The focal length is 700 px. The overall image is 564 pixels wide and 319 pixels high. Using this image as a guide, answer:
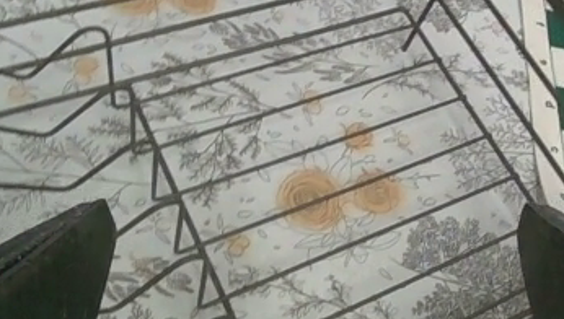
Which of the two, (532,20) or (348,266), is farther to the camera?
(532,20)

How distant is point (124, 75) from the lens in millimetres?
427

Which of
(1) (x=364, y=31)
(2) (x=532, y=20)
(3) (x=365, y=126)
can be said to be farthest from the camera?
(2) (x=532, y=20)

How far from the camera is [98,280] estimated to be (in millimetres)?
146

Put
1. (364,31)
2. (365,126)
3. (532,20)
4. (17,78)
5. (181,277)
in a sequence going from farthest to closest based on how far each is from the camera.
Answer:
(532,20) > (364,31) > (365,126) > (17,78) > (181,277)

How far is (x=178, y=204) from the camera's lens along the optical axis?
0.39m

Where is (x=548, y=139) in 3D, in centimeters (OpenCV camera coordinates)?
(17.9, -1.4, 46.1)

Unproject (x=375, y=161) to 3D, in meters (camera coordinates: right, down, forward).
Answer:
(0.058, 0.001, 0.429)

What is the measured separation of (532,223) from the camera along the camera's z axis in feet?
0.45

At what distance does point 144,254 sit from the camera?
374 mm

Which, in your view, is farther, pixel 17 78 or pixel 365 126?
pixel 365 126

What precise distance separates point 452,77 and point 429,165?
7.3 centimetres

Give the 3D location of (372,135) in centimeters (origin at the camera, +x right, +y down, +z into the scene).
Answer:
(5.7, -1.5, 43.8)

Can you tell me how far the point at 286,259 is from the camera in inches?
15.24

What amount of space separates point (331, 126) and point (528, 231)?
29.8 cm

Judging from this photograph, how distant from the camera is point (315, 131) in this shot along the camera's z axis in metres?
0.43

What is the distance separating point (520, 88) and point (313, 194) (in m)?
0.18

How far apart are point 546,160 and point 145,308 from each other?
0.881 feet

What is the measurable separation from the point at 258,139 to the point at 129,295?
0.12 meters

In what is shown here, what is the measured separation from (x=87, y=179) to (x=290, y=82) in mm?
140

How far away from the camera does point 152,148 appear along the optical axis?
1.327ft

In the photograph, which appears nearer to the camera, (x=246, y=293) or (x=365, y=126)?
(x=246, y=293)

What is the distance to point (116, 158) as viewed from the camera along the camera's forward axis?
0.40 m
